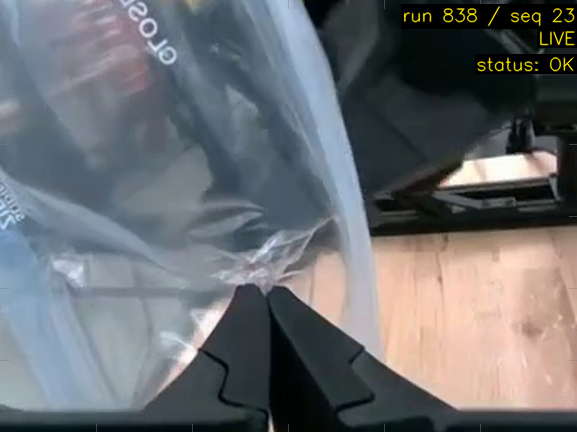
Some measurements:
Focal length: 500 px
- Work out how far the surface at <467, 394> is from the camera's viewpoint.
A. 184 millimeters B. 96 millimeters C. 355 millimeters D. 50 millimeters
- C.
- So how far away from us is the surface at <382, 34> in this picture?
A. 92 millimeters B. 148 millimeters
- B.
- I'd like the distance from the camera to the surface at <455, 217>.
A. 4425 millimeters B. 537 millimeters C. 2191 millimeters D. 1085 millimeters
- B.
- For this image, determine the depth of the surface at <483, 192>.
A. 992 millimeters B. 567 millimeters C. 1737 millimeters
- B.
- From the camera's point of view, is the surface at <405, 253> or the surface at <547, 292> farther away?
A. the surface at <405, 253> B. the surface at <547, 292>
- A.
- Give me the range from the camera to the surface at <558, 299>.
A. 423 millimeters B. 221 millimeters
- A.
